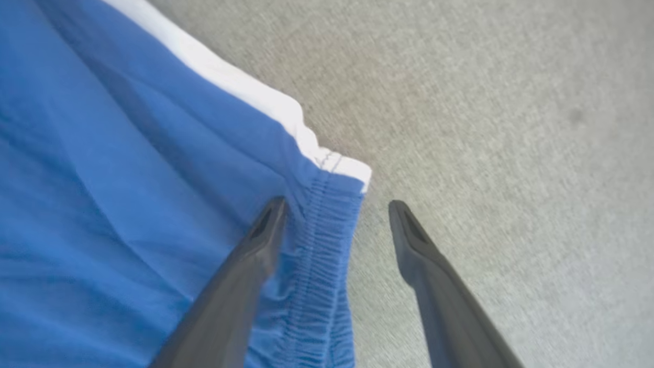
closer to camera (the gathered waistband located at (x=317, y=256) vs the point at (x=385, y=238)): The gathered waistband located at (x=317, y=256).
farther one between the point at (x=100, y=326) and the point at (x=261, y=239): The point at (x=100, y=326).
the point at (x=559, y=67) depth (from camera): 0.12 metres.
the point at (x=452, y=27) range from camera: 0.11 metres.
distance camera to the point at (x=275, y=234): 0.09 metres.
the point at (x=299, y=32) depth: 0.10 metres.
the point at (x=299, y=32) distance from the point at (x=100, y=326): 0.15 metres.
